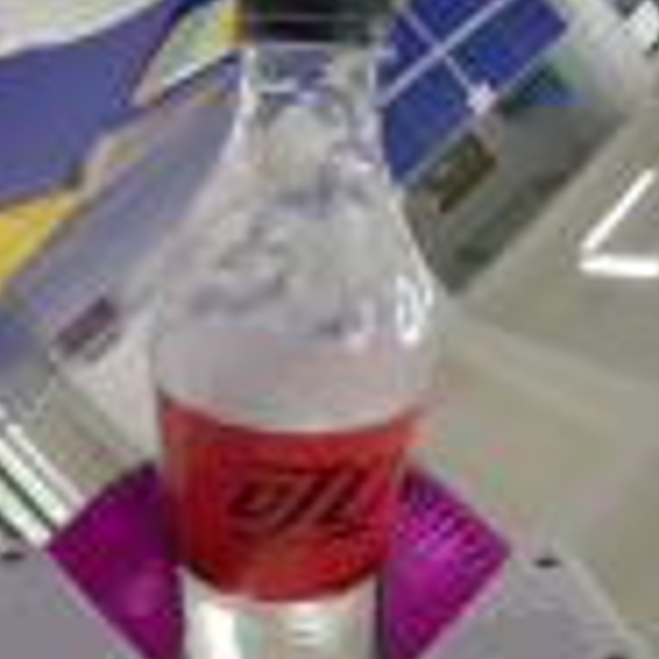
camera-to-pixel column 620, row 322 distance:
5.14 m
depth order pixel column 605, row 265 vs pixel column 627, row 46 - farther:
pixel column 627, row 46
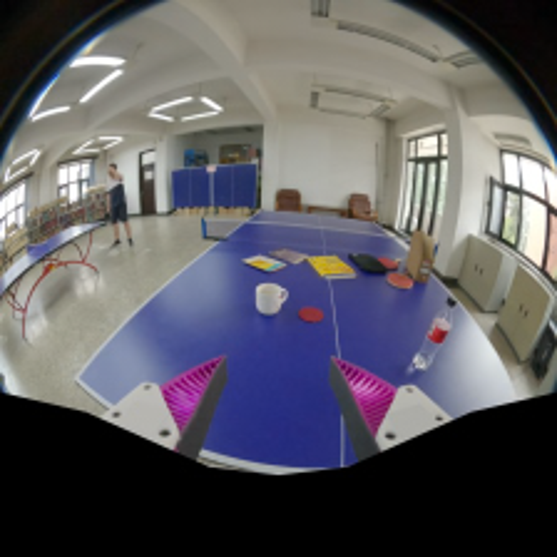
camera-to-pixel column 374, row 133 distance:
5.15 m
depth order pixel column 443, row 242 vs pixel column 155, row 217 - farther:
pixel column 155, row 217
